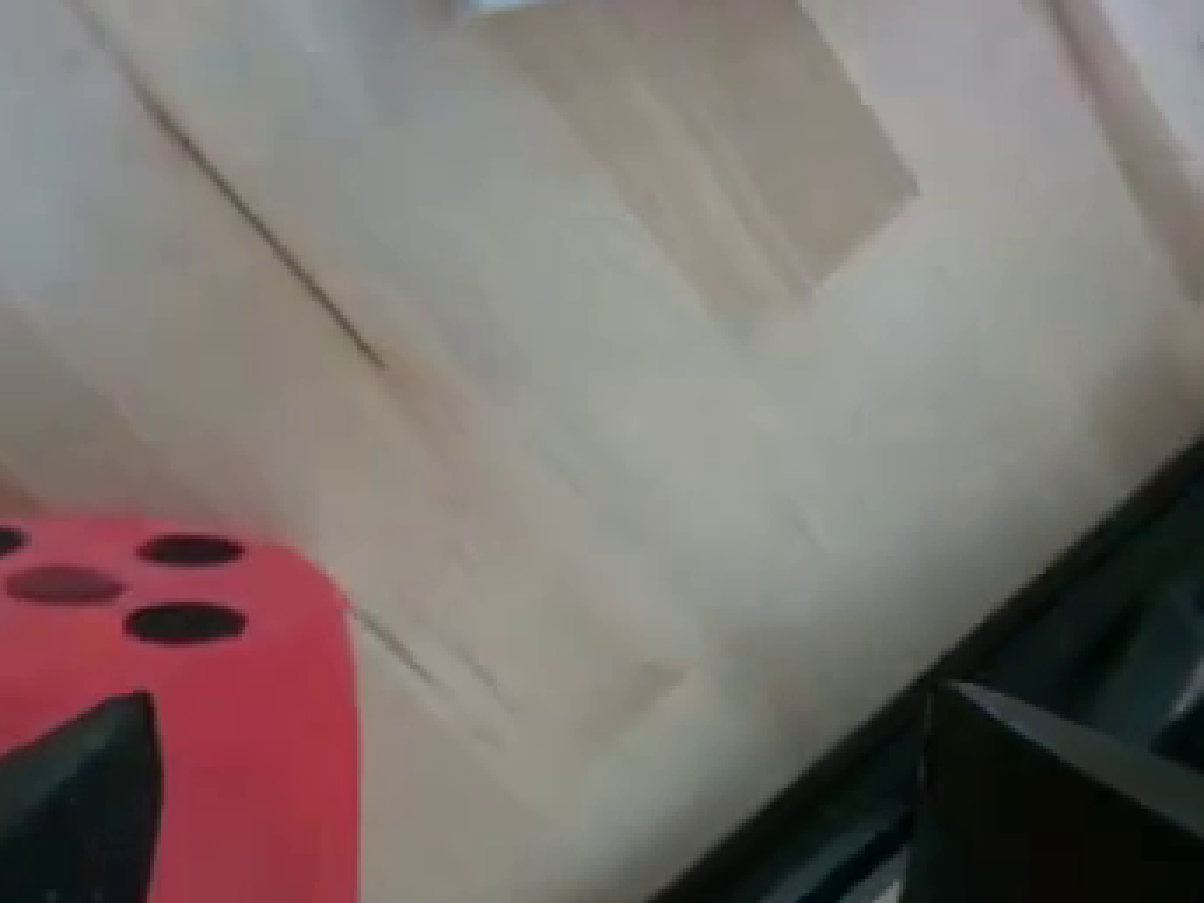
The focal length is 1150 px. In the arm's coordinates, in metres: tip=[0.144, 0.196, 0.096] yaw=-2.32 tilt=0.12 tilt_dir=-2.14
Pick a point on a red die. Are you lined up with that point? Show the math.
Red die: at (246, 848)
Going straight down, the gripper lands at: (456, 467)
Offset right in the image ≈ -0.034 m
Offset up in the image ≈ -0.026 m
Image right, in the arm's axes = (cos(yaw), sin(yaw)) = (cos(-2.32), sin(-2.32)) = (-0.681, -0.732)
Image up, in the arm's axes = (-sin(yaw), cos(yaw)) = (0.732, -0.681)
Move = offset right * image right + offset up * image up = -0.034 * (-0.681, -0.732) + (-0.026) * (0.732, -0.681) = (0.004, 0.043) m
New position = tip + move = (0.144, 0.196) + (0.004, 0.043) = (0.148, 0.239) m
Length of the move = sqrt(0.004^2 + 0.043^2) = 0.043 m
Lined up (within 0.02 m)? 0.043 >= 0.02, so no
